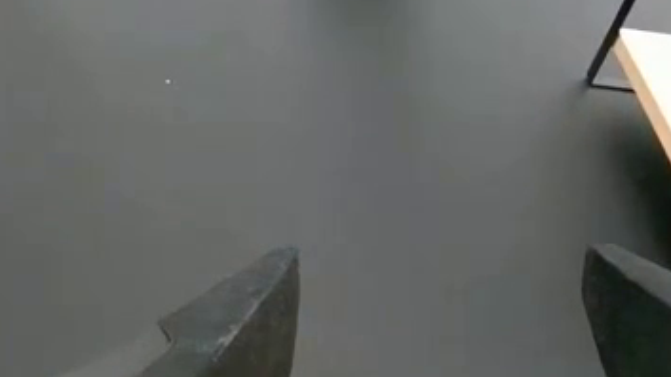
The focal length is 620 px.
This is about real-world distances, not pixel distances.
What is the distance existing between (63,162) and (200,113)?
0.249 feet

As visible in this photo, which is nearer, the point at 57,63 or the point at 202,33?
the point at 57,63

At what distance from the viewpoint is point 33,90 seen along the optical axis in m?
0.351

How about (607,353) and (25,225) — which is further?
(25,225)

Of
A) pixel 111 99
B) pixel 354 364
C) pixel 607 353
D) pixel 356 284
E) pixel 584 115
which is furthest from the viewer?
pixel 584 115

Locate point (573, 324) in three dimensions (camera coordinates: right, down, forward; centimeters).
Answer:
(11.5, 6.5, 29.1)

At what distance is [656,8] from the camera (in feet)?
1.674

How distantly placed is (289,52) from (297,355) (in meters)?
0.210

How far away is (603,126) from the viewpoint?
0.392 meters

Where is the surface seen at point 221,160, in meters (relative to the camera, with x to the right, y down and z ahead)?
(-0.060, -0.015, 0.333)

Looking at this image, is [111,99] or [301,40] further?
[301,40]

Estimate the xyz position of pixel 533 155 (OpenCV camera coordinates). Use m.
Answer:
(0.120, -0.020, 0.366)

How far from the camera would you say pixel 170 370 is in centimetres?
6.5

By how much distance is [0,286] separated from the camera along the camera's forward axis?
10.69 inches

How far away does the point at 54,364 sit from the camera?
0.828 ft

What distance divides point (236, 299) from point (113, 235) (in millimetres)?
231

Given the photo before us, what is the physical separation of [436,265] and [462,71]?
0.165 m

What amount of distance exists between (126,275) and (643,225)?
27.4cm

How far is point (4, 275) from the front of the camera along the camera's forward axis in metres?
0.275

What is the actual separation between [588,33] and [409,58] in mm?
161

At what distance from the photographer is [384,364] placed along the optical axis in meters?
0.267

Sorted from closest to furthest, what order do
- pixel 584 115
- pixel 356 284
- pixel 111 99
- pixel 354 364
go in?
pixel 354 364, pixel 356 284, pixel 111 99, pixel 584 115

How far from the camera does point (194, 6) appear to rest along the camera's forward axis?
421mm
